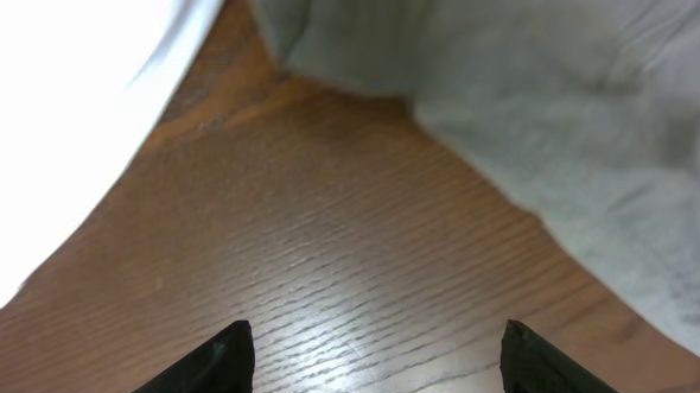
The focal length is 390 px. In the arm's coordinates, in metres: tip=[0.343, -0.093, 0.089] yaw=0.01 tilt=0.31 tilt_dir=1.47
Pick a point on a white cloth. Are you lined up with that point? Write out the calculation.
White cloth: at (589, 94)
Going straight down, the gripper lands at: (369, 257)
Error right in the picture: about 0.104 m
Error up in the picture: about 0.080 m
Picture right, in the arm's axes = (cos(yaw), sin(yaw)) = (cos(0.01), sin(0.01)) = (1.000, 0.010)
Picture up, in the arm's axes = (-sin(yaw), cos(yaw)) = (-0.010, 1.000)
Move = error right * picture right + error up * picture up = 0.104 * (1.000, 0.010) + 0.080 * (-0.010, 1.000) = (0.103, 0.081) m
New position = tip + move = (0.343, -0.093) + (0.103, 0.081) = (0.446, -0.012) m
Distance to move = sqrt(0.103^2 + 0.081^2) = 0.131 m
Lined up (within 0.02 m)? 0.131 >= 0.02, so no
